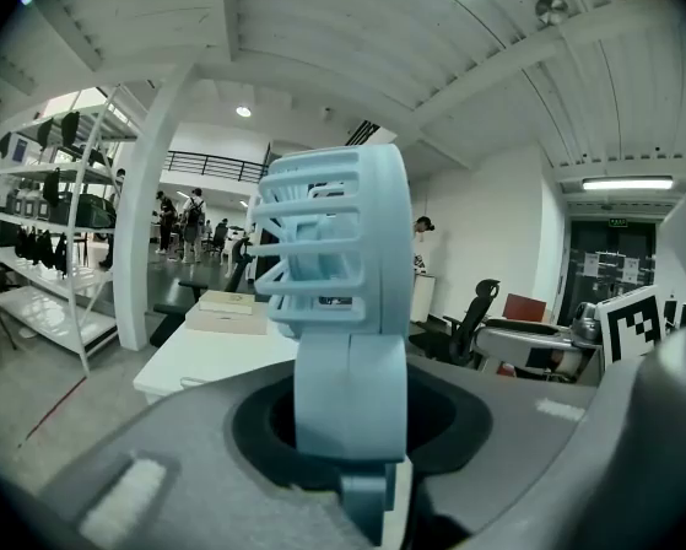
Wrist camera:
Prompt: Answer this for the image: pixel (487, 197) closer to the camera than pixel (441, 158)?
Response: Yes

Prompt: Of pixel (439, 188) and pixel (203, 364), which sits deeper in the scene? Tell me briefly.
Response: Given pixel (439, 188) and pixel (203, 364), the farther one from the lens is pixel (439, 188).

Prompt: Does pixel (495, 221) fall at a range of less than 3 meters from the camera?
Response: Yes

